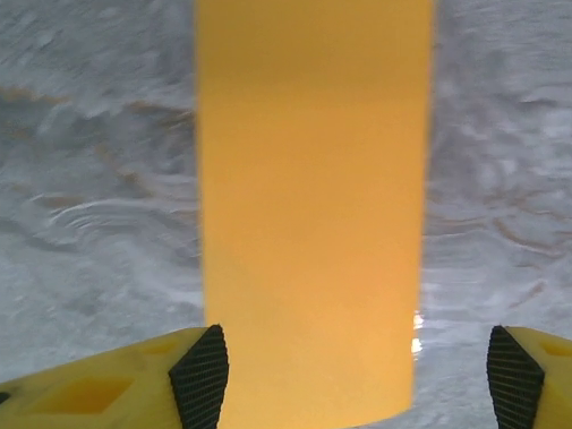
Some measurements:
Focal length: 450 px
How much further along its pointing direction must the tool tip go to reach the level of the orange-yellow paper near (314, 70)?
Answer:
approx. 11.5 cm
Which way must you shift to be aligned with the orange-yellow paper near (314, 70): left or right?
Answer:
left
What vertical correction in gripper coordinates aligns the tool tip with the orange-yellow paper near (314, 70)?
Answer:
up: 3.5 cm
